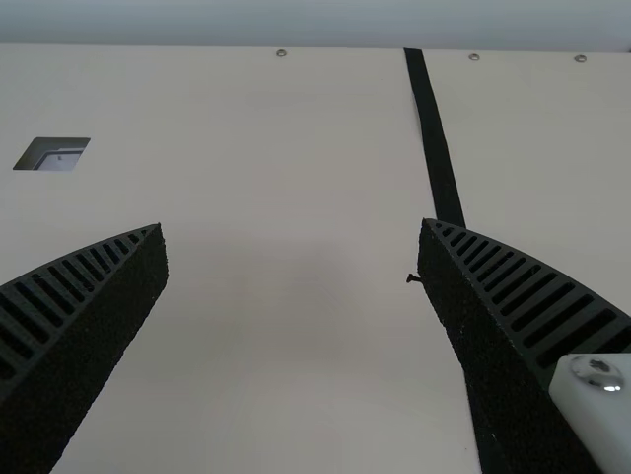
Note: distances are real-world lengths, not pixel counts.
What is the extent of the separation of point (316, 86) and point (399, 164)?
0.532 feet

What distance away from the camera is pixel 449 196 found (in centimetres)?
36.8

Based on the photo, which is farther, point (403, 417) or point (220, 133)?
point (220, 133)

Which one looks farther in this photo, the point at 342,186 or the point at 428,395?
the point at 342,186

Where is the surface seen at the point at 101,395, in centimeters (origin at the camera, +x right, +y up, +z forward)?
(-14.6, -10.8, 26.0)

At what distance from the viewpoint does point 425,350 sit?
0.914 ft

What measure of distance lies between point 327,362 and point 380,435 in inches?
2.25

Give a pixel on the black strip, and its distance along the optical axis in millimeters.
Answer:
[436,143], 413 millimeters

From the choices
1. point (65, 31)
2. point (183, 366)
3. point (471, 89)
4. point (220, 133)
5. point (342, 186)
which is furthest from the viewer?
point (65, 31)

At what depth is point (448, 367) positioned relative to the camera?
271mm

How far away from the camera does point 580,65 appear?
1.666 ft

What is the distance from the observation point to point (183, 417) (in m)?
0.252

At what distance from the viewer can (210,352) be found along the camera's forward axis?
278 millimetres

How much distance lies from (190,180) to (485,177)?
29.2cm

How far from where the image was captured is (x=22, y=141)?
1.363ft

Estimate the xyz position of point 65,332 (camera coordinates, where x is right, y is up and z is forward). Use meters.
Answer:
(-0.050, -0.019, 0.076)

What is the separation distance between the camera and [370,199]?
1.196ft
